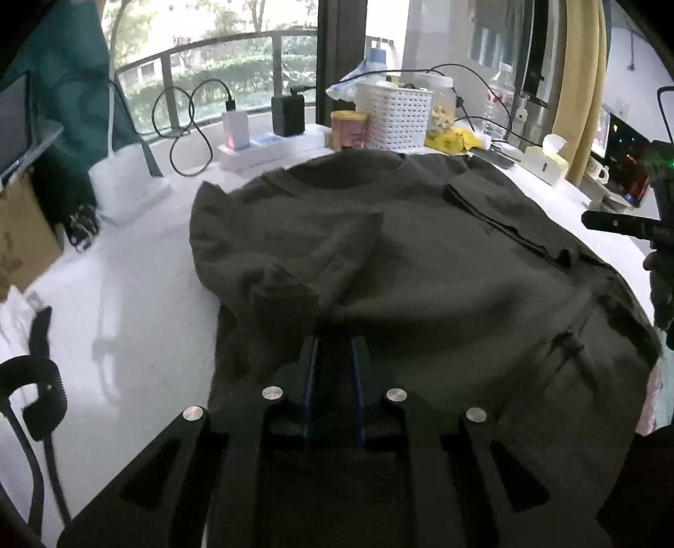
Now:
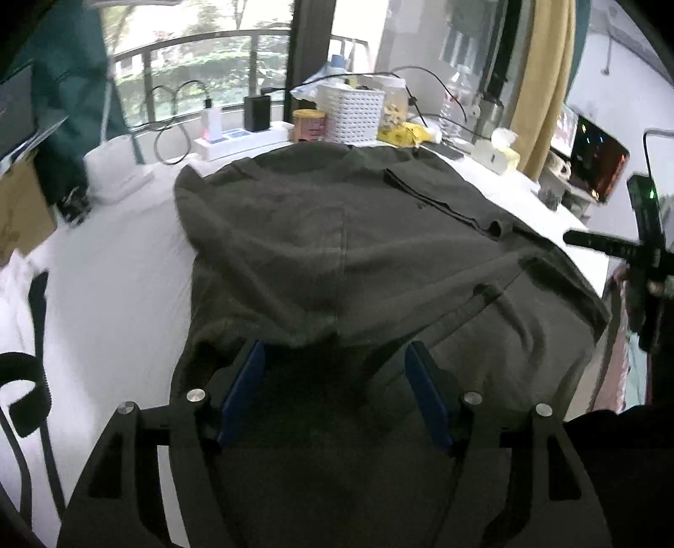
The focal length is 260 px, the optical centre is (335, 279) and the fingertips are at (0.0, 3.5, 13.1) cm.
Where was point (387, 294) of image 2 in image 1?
[461, 354]
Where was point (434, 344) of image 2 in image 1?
[515, 421]
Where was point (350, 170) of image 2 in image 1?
[404, 184]
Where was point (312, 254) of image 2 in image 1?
[369, 297]
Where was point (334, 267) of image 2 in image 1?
[397, 316]
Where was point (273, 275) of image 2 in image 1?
[322, 324]
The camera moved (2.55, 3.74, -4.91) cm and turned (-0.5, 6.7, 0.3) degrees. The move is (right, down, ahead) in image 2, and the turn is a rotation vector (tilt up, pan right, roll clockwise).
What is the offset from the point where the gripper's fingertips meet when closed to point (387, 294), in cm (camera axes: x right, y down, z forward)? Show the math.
Match in image 1: (461, 354)
Lens distortion: too large to triangulate
Depth ≈ 19.6 cm
Right of the camera = (x − centre x) × depth / focal length = (387 − 335) × 19.6 / 260 = 3.9 cm
Down from the camera = (y − centre y) × depth / focal length = (294 − 279) × 19.6 / 260 = 1.1 cm
Offset = (right, down, depth) − fingertips = (3.9, 1.1, 19.6) − (0.0, 3.5, 13.1) = (3.9, -2.4, 6.5) cm
Between the fingers? no
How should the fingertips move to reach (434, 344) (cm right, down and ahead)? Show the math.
Match in image 1: (515, 421)
Lens distortion: too large to triangulate
Depth ≈ 17.4 cm
Right of the camera ≈ 7.1 cm
Down from the camera ≈ 4.7 cm
Offset = (right, down, depth) − fingertips = (7.1, 4.7, 17.4) − (0.0, 3.5, 13.1) = (7.1, 1.2, 4.3) cm
Between the fingers? no
